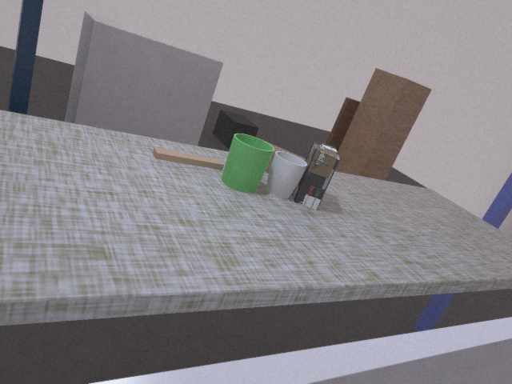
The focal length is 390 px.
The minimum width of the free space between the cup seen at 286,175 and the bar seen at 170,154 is 10 cm.
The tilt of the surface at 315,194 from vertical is 0°.
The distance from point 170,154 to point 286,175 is 23 cm.
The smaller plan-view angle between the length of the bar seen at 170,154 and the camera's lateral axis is 26°.
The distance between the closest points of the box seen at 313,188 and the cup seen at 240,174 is 8 cm.
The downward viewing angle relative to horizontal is 20°.
